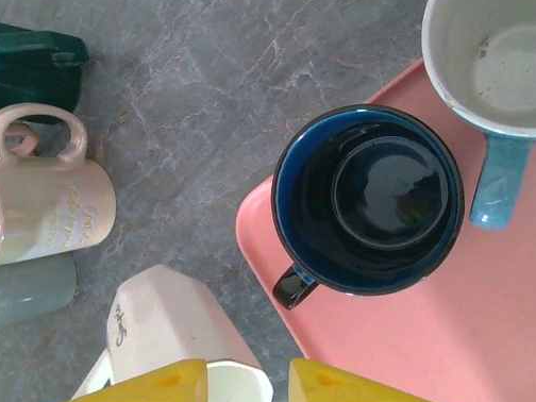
Question: Is the straight-line distance between the gripper's fingertips and the light blue handle seen at column 503, row 179 at most 0.32 m? Answer in JSON.
Answer: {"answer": true}

Question: If the cream mug seen at column 170, row 333 is moved to line up with the still gripper, must that move be to the right? Answer in JSON.
Answer: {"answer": true}

Question: Picture-wise, does getting the cream mug seen at column 170, row 333 to the light blue handle seen at column 503, row 179 require moving it down or up? Answer in JSON.
Answer: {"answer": "up"}

Question: Will the fingertips go beyond the cream mug seen at column 170, row 333 if the gripper is pushed forward 0.2 m? Answer in JSON.
Answer: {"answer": true}

